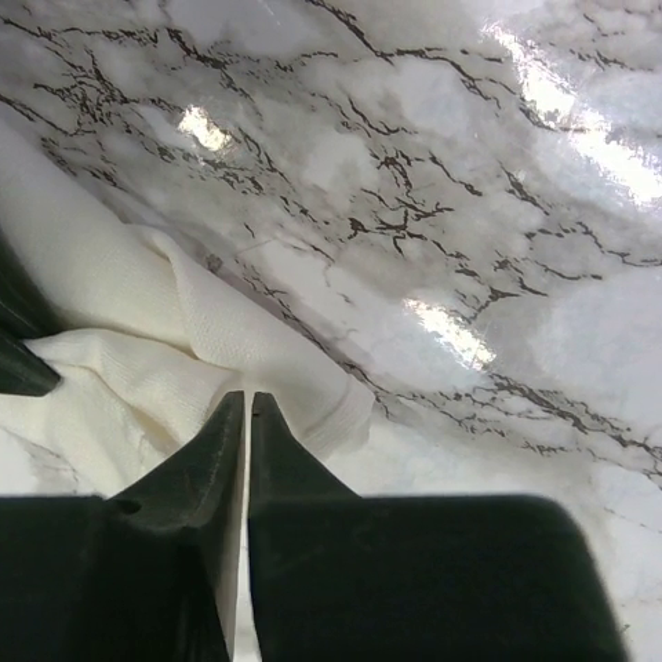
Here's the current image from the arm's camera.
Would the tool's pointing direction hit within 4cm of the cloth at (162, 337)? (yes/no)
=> yes
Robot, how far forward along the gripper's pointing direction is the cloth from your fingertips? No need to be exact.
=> 2cm
